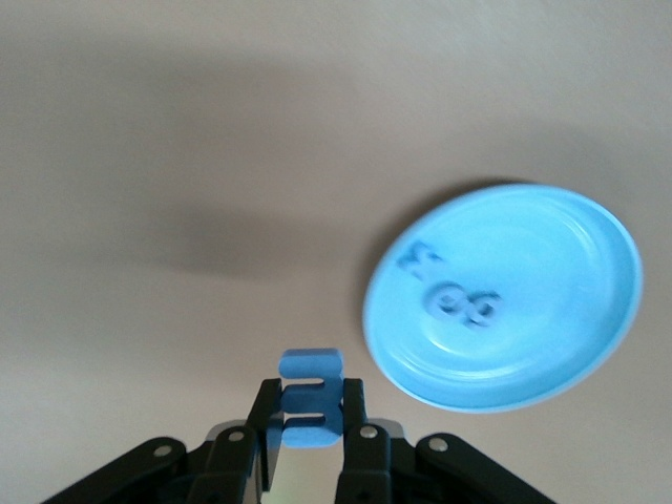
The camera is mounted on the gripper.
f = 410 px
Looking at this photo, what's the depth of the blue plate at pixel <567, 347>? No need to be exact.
0.33 meters

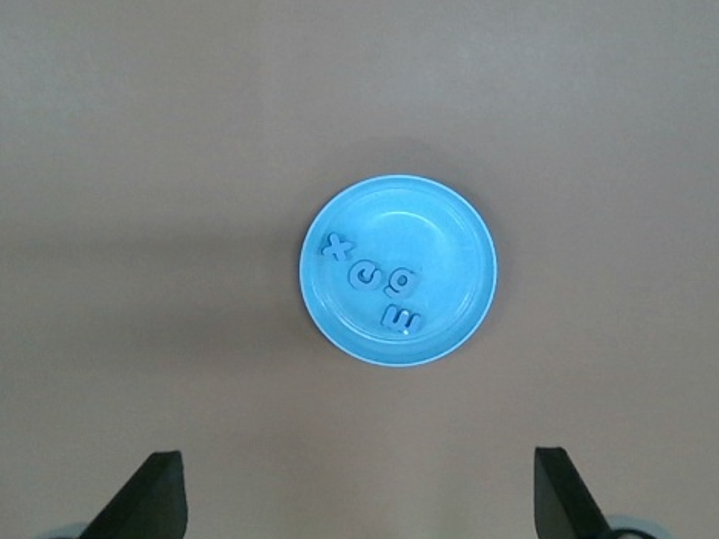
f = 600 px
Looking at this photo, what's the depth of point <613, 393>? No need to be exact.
0.64 meters

